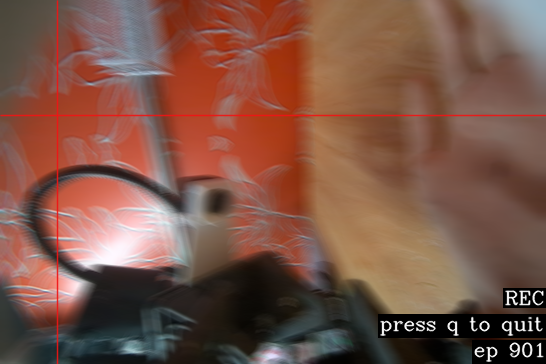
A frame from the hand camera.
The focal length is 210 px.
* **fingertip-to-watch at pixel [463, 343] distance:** 0.069 m
